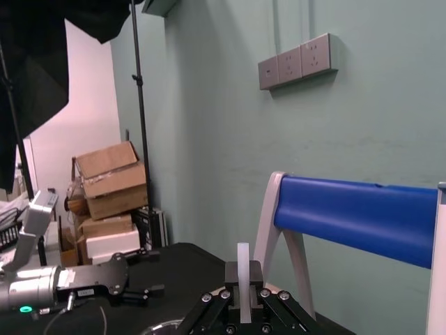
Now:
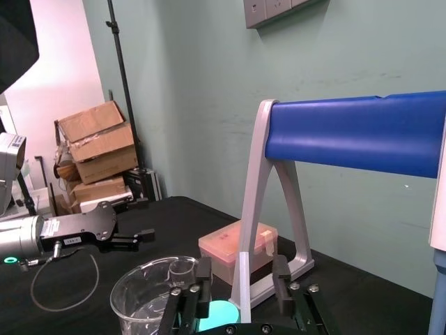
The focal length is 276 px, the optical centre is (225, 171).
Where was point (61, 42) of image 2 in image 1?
[87, 84]
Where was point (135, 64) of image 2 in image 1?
[153, 109]
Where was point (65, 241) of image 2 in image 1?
[79, 292]
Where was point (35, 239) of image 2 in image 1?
[52, 289]
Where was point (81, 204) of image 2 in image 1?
[88, 240]
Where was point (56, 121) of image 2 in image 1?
[73, 158]
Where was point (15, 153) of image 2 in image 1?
[49, 211]
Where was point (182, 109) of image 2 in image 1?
[195, 155]
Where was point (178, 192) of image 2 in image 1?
[185, 234]
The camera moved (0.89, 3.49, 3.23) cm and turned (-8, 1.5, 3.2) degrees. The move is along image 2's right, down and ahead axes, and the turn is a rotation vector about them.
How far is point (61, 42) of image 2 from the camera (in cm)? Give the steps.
In image 1: (87, 84)
Lens distortion: small
Corrected for the turn = (87, 84) rotated by (8, -1.5, -3.2) degrees = (64, 47)
Parallax in y = 47 - 42 = 5 px, too small to triangulate
Depth by eye ≈ 218.6 cm
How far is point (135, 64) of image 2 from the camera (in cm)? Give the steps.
In image 1: (153, 109)
Lens distortion: small
Corrected for the turn = (153, 109) rotated by (8, -1.5, -3.2) degrees = (137, 71)
Parallax in y = 71 - 64 = 7 px, too small to triangulate
Depth by eye ≈ 164.9 cm
